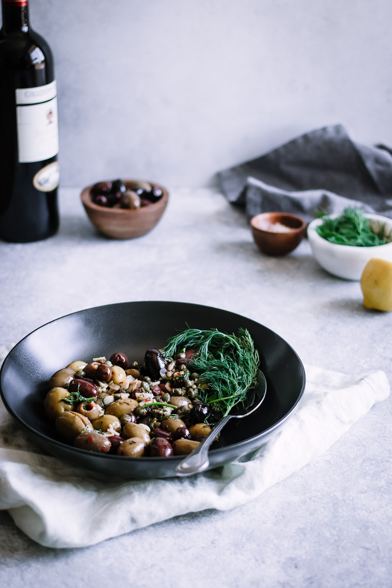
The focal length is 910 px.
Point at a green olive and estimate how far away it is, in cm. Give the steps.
Pixel: (72, 425)
Endpoints: (54, 426), (91, 424)
Apparent span = √((91 - 54)² + (426 - 424)²) = 37 px
Actual span ≈ 3.2 cm
Distance = focal length × actual span / apparent span = 910 × 3.2 / 37 = 78.7 cm
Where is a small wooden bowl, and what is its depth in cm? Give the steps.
Pixel: (124, 215)
Endpoints: (87, 215), (161, 215)
Apparent span = 161 - 87 = 74 px
Actual span ≈ 10.1 cm
Distance = focal length × actual span / apparent span = 910 × 10.1 / 74 = 124.2 cm
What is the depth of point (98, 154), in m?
1.432
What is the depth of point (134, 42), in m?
1.345
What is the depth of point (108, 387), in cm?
83.7
